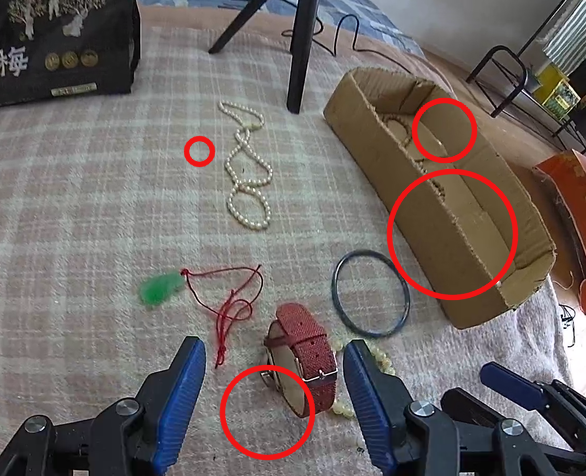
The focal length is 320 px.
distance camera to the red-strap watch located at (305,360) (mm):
147
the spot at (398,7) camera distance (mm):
1384
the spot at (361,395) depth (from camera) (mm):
92
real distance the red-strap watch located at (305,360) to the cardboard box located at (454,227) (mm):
149
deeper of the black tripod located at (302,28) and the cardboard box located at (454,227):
black tripod
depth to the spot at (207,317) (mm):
190
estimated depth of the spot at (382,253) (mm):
261
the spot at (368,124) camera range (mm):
262
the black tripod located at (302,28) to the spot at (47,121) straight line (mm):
256
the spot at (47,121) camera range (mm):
216
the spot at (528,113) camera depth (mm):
1905
